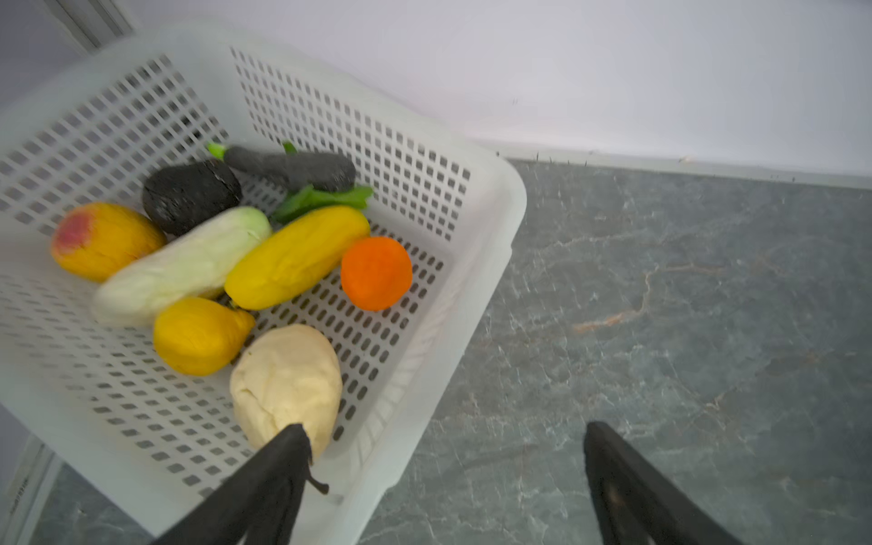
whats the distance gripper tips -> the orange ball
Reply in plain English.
From the fingertips, the distance to the orange ball comes to 166 millimeters.
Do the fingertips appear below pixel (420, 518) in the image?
No.
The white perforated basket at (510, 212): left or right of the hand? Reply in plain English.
To grasp the white perforated basket, the jaws have to slide right.
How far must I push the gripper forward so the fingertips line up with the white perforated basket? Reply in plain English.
Along where the gripper points, the separation between its tips and the white perforated basket is 144 millimeters.
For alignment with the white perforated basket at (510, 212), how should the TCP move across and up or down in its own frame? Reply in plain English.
The in-plane displacement from the gripper axis to the white perforated basket at (510, 212) amounts to 50 millimeters right and 25 millimeters up.
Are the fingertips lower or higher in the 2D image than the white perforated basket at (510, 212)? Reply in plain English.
The fingertips are lower in the 2D image.
